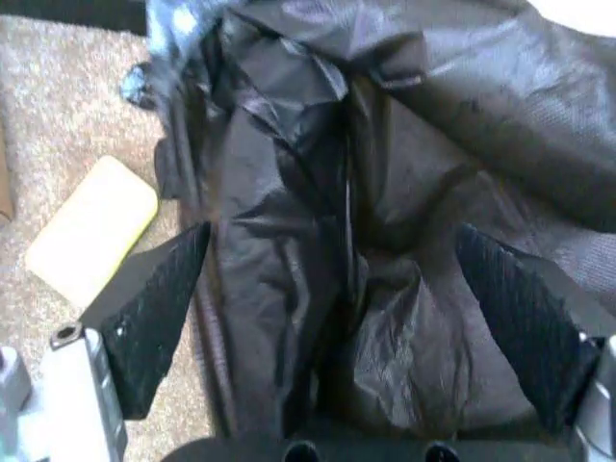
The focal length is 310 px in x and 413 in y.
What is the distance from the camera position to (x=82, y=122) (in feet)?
1.179

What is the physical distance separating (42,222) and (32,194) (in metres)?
0.027

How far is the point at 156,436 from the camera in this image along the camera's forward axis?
1.023 ft

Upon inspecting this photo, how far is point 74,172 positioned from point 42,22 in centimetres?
15.2

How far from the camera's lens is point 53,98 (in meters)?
0.356

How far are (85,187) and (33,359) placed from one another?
134 mm

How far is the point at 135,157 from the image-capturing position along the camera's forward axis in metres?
0.369

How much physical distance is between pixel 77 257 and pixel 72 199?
4.6 centimetres

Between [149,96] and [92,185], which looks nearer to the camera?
[92,185]

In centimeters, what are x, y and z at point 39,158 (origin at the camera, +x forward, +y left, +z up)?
(33.8, 29.5, 6.4)

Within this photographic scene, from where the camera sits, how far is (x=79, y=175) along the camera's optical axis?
0.346 metres

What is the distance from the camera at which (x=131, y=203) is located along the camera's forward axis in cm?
33.2

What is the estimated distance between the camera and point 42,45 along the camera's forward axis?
36.4 cm

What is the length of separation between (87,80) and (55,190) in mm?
110

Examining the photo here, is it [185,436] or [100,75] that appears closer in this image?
[185,436]

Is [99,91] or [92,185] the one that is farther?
[99,91]

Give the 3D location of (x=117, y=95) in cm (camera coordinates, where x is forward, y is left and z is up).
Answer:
(37.8, 23.3, 12.8)

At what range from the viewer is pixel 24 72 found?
352 millimetres

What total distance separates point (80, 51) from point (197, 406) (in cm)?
34.9

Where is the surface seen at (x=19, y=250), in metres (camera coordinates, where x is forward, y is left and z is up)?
(0.314, 0.294, -0.012)

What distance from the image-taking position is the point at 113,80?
0.381 metres
